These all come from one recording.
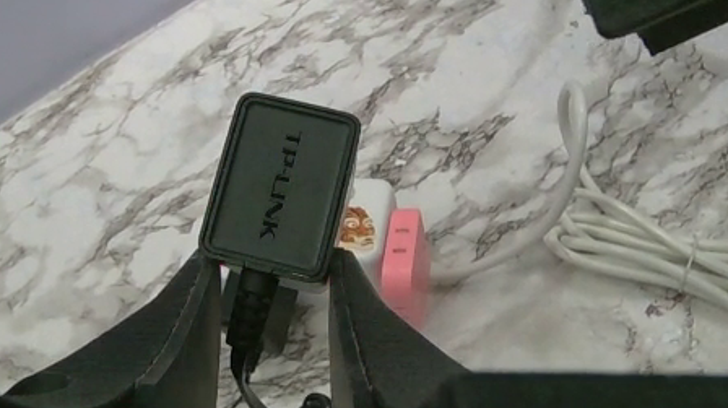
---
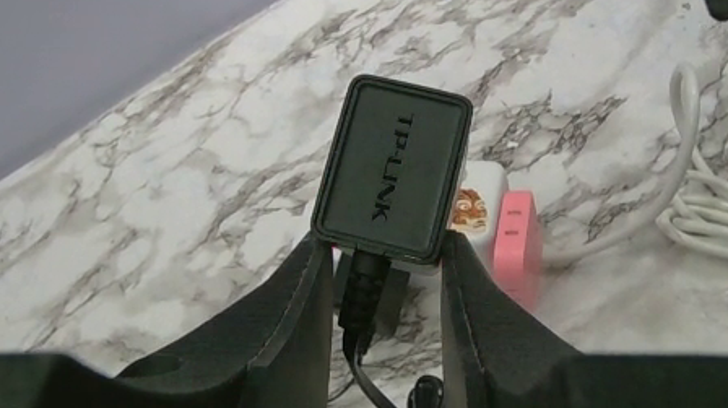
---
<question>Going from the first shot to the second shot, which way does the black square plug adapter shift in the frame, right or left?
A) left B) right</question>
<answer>B)</answer>
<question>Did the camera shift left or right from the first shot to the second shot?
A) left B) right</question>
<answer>A)</answer>
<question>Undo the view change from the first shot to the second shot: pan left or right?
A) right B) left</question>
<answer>A)</answer>
